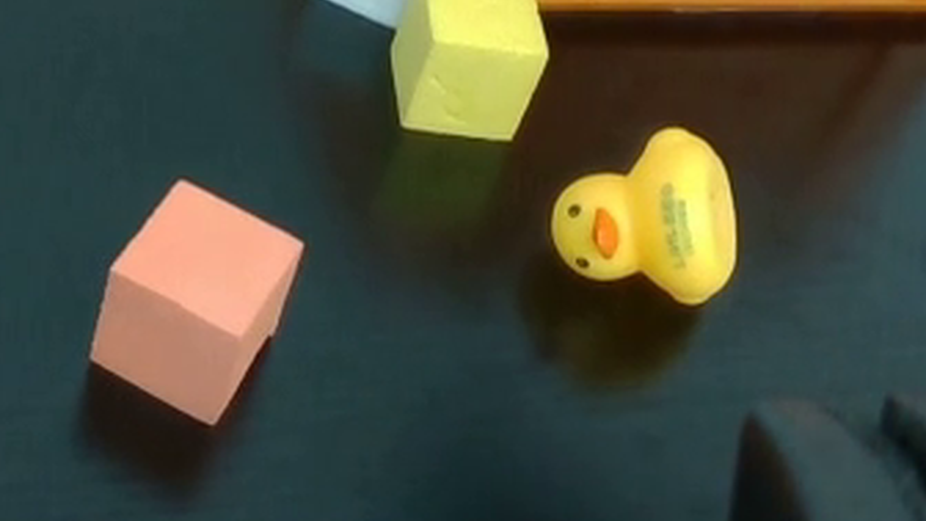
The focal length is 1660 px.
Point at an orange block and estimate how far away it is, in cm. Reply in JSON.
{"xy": [199, 285], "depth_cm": 40.5}
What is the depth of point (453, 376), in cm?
45.4
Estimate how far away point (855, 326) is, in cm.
50.2
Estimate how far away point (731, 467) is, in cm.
45.1
